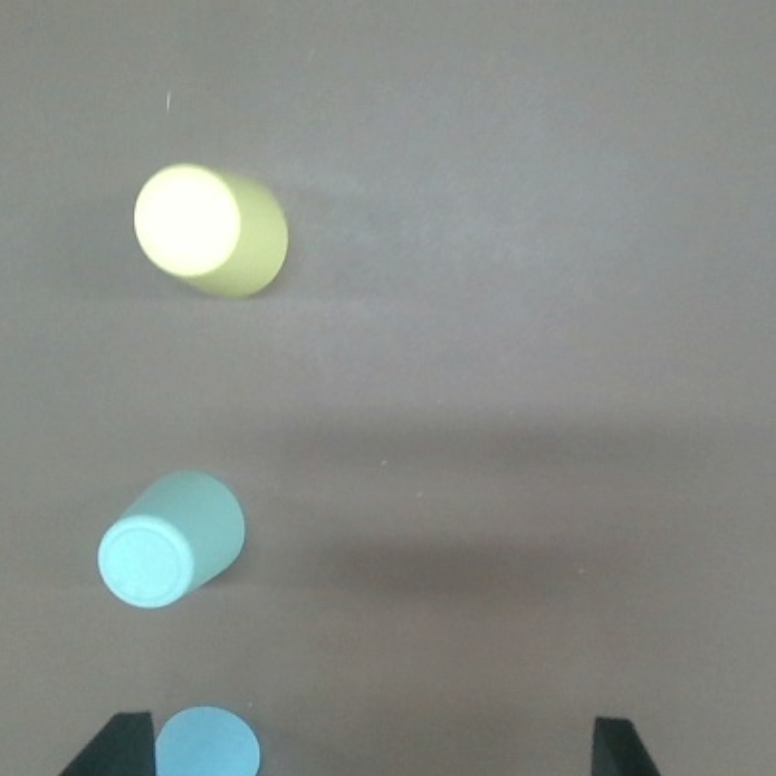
I need to move sideways to line up with the light blue cup seen at x=181, y=533, and the move is five inches to the left.
The lateral and vertical move bringing the gripper in line with the yellow cup seen at x=210, y=229 is four inches to the left and six inches up.
Ignoring sideways offset, the yellow cup seen at x=210, y=229 is ahead of the fingertips along the gripper's pointing direction by ten inches.
In the gripper's forward direction, the gap from the tips to the light blue cup seen at x=181, y=533 measures ten inches.
